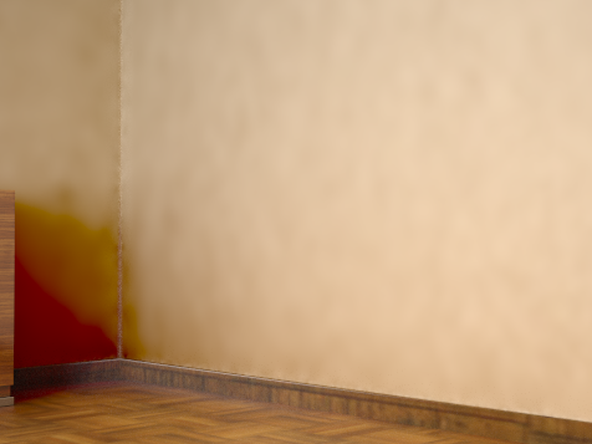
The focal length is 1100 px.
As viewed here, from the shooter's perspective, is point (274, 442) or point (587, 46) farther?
point (274, 442)

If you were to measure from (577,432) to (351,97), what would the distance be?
1.56 metres

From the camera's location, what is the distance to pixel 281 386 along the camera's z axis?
15.1ft

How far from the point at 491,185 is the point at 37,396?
233cm

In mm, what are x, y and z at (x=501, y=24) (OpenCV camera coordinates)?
(709, -681, 3727)

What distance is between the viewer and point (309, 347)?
448 centimetres

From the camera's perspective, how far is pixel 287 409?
4.44 meters

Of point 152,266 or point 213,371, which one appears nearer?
point 213,371

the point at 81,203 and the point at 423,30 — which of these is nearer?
the point at 423,30

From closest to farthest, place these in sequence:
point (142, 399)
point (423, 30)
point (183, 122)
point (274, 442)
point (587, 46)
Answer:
point (587, 46)
point (274, 442)
point (423, 30)
point (142, 399)
point (183, 122)

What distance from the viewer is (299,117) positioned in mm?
4522

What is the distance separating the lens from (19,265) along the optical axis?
5176mm

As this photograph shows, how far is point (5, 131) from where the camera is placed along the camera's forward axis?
16.8 feet

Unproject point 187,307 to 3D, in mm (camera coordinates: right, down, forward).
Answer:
(-498, 392, 5106)

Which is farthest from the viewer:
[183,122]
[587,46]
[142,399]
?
[183,122]

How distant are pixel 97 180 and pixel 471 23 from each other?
7.64 ft

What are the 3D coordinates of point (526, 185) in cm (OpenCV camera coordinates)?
(77, -12, 365)

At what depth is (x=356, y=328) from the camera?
4.27m

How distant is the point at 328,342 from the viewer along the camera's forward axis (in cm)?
439

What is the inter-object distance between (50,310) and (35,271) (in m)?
0.20

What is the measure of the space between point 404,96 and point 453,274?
694 millimetres

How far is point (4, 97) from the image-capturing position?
5.13m

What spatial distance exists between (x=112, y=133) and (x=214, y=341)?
1249 millimetres
